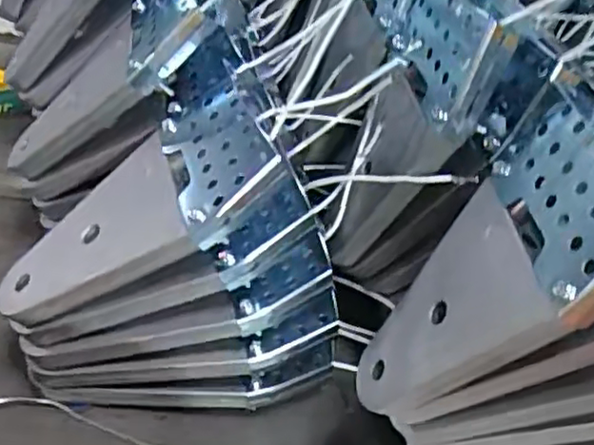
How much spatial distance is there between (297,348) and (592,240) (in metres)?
0.150

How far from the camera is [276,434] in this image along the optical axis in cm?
33.0

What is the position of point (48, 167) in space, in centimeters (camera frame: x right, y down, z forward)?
(-12.4, -2.8, 34.3)

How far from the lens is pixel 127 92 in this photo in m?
0.296

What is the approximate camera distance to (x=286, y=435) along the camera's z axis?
0.330 metres

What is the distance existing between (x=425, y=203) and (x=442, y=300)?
47 mm

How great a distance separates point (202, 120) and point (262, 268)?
67 millimetres

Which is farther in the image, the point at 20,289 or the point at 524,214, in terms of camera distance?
the point at 20,289

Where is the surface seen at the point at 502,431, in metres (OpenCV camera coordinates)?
(0.078, 0.079, 0.255)

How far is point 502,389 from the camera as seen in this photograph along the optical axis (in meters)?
0.235

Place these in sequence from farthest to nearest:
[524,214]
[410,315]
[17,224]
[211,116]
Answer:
1. [17,224]
2. [211,116]
3. [410,315]
4. [524,214]

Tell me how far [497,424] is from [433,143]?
0.356 feet

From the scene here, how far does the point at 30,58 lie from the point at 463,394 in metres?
0.305

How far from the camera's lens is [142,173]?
11.21 inches

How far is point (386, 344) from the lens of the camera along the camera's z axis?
10.31 inches

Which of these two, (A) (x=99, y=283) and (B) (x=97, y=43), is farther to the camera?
(B) (x=97, y=43)

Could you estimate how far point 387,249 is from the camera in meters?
0.297

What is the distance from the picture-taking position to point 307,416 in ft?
1.114

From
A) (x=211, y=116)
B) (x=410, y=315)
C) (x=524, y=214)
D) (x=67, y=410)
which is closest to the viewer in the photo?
(x=524, y=214)

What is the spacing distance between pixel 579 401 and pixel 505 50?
12.5cm

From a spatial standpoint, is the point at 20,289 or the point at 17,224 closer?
the point at 20,289

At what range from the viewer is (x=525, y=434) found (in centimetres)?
25.4

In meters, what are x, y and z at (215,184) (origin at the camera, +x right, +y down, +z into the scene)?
(-0.031, -0.015, 0.258)
